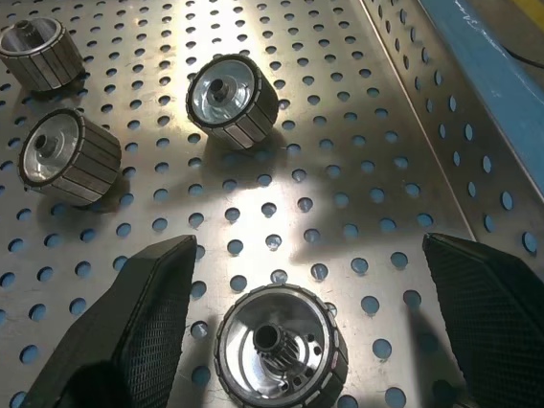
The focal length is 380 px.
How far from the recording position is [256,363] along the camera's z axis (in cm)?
11.1

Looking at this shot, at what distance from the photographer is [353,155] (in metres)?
0.17

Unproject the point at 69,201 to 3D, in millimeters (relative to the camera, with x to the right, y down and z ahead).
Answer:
(-88, -1, 160)

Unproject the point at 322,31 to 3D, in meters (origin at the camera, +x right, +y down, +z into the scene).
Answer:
(0.030, -0.102, 0.223)

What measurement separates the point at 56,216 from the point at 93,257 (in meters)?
0.03

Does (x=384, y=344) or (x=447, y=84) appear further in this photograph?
(x=447, y=84)

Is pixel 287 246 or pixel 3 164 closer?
pixel 287 246

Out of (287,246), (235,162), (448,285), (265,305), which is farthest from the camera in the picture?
(235,162)

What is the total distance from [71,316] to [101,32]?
18.6 cm

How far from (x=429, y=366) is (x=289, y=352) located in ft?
0.15

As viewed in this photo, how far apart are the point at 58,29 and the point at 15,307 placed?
147mm

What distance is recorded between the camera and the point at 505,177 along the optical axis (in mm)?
128

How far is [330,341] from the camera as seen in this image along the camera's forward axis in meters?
0.11

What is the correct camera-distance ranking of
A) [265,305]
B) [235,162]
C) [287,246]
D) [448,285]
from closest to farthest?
[448,285]
[265,305]
[287,246]
[235,162]

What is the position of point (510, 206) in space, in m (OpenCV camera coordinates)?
(0.081, 0.001, 0.126)

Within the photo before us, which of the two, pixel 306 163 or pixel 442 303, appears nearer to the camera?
pixel 442 303

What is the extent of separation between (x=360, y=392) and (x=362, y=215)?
66 millimetres

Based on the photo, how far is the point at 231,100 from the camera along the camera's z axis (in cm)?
16.0

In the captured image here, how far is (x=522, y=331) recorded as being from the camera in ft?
0.21

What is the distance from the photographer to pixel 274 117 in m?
0.17

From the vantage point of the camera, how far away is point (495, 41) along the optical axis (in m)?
0.18

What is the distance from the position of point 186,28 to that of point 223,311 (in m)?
0.19

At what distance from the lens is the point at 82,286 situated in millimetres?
144
